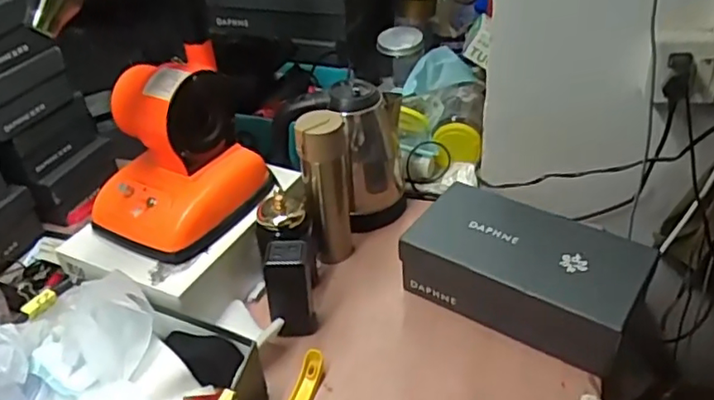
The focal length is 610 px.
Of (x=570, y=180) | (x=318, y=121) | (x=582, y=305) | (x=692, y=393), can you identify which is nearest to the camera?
(x=582, y=305)

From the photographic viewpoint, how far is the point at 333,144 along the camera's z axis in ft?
2.692

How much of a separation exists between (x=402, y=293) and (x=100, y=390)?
0.407 m

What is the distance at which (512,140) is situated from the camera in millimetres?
1054

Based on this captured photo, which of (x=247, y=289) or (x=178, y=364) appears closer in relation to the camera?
(x=178, y=364)

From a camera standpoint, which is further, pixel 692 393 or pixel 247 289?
pixel 692 393

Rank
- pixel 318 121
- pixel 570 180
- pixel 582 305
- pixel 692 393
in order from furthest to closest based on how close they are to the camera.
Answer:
1. pixel 692 393
2. pixel 570 180
3. pixel 318 121
4. pixel 582 305

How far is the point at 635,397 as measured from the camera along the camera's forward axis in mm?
998

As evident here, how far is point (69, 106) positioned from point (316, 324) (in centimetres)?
57.1

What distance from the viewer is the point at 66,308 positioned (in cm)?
79.1

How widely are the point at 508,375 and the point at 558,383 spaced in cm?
5.9

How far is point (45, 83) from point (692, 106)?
949mm

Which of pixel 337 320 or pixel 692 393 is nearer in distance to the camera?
pixel 337 320

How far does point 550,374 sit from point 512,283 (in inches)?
4.81

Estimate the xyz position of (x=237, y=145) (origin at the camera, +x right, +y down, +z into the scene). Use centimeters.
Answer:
(-17.2, -7.8, 88.4)

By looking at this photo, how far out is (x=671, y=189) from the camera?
90.1 centimetres

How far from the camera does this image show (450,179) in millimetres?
1061

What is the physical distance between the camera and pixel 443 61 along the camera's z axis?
1244 millimetres

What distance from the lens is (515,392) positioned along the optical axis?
29.14 inches

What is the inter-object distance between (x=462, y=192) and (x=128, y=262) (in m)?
0.476

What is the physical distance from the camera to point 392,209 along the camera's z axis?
100.2 centimetres

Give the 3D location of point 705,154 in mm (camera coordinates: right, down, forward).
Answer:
(461, -60, 808)

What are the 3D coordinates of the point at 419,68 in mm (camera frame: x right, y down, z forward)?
(121, -257, 1189)
